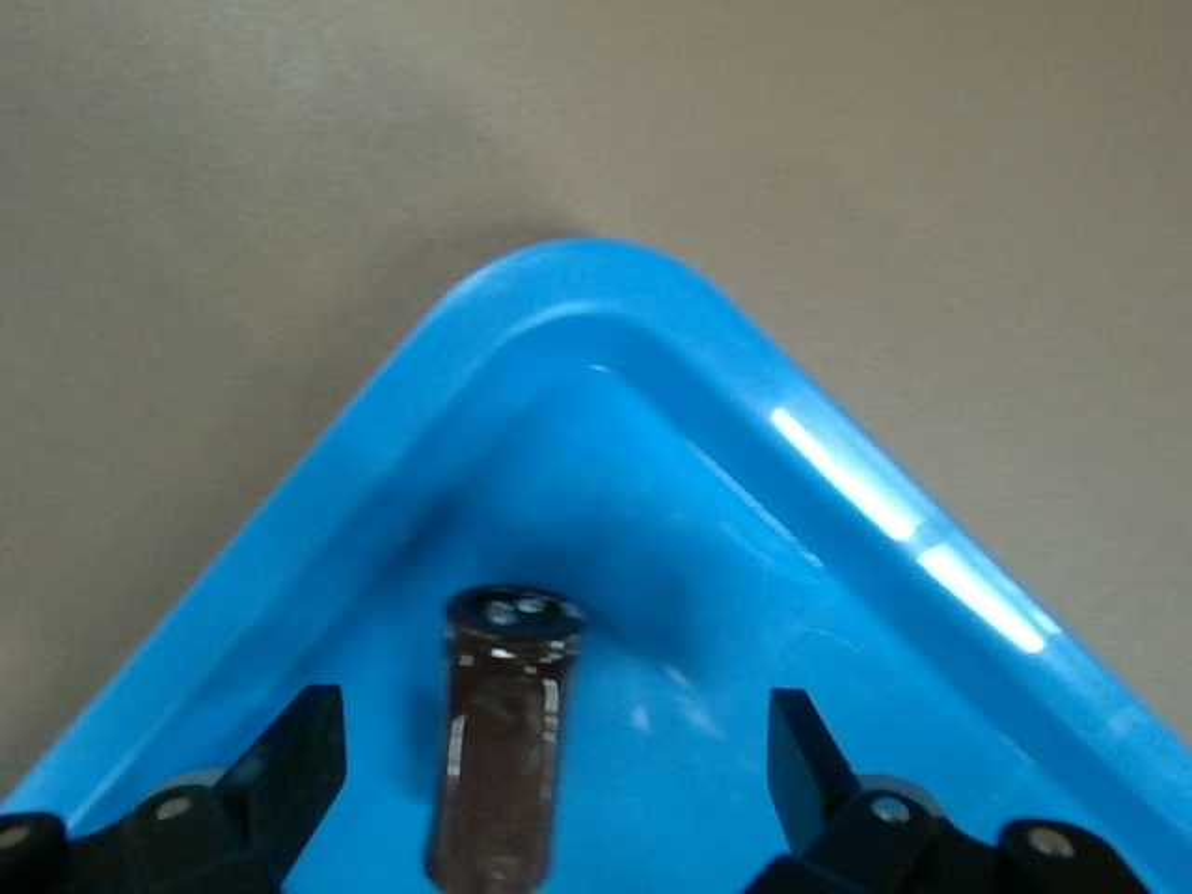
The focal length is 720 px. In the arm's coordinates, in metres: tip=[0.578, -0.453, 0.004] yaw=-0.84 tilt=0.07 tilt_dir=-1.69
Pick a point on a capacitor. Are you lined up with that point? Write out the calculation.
Capacitor: at (500, 736)
Where the gripper would land: (556, 727)
Error right in the picture ≈ -0.010 m
Error up in the picture ≈ 0.009 m
Picture right, in the arm's axes = (cos(yaw), sin(yaw)) = (cos(-0.84), sin(-0.84)) = (0.667, -0.745)
Picture up, in the arm's axes = (-sin(yaw), cos(yaw)) = (0.745, 0.667)
Move = error right × picture right + error up × picture up = -0.010 × (0.667, -0.745) + 0.009 × (0.745, 0.667) = (0.000, 0.013) m
Target = tip + move = (0.578, -0.453) + (0.000, 0.013) = (0.578, -0.440) m
Distance to move = √(0.000² + 0.013²) = 0.013 m
Lined up (within 0.02 m)? 0.013 < 0.02, so yes
